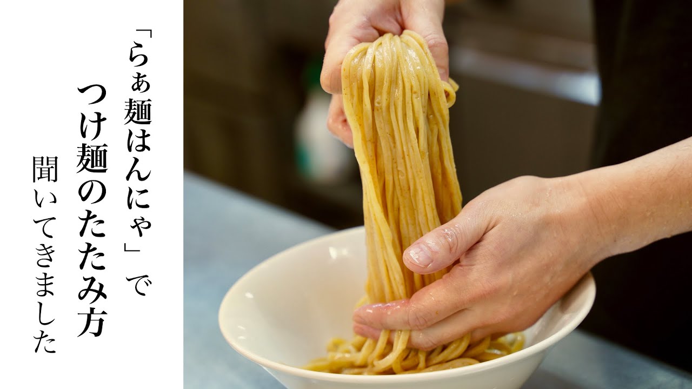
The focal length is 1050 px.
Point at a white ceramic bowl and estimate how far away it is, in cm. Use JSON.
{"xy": [324, 310], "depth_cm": 63.4}
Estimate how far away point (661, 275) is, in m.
0.693
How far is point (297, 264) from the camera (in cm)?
63.2
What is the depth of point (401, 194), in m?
0.572
